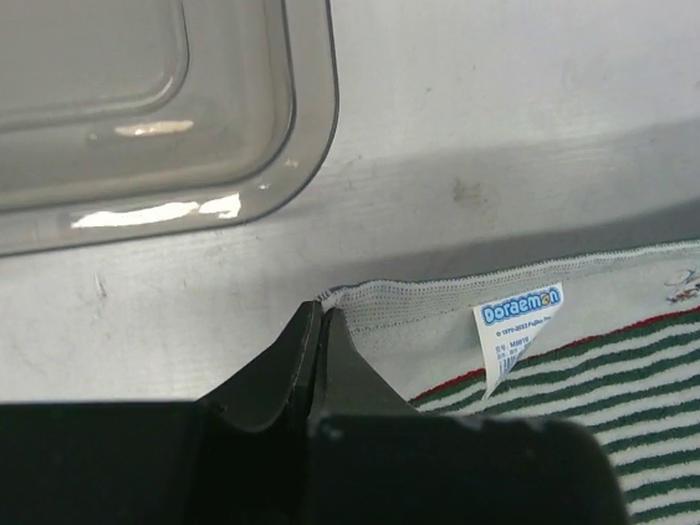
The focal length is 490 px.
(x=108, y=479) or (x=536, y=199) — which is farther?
(x=536, y=199)

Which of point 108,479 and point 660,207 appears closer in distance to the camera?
point 108,479

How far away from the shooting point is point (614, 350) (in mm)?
250

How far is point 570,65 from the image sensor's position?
0.838 feet

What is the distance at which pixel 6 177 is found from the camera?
0.231 m

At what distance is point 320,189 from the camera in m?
0.249

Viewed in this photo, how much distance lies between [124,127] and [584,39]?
238 millimetres

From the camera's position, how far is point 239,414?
0.229 feet

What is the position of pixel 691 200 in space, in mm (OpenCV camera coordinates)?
(189, -34, 272)

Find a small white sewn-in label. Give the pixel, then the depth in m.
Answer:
(517, 324), 0.185 m

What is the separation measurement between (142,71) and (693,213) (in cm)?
30.1

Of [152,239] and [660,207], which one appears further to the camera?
[660,207]

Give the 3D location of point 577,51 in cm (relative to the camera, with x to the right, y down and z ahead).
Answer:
(11.8, -11.0, 25.5)

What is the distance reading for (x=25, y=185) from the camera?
0.232 meters

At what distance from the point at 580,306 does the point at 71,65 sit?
26.6cm

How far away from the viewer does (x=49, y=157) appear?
0.232 meters

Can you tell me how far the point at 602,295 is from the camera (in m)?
0.229

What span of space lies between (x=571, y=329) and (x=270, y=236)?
0.508 feet
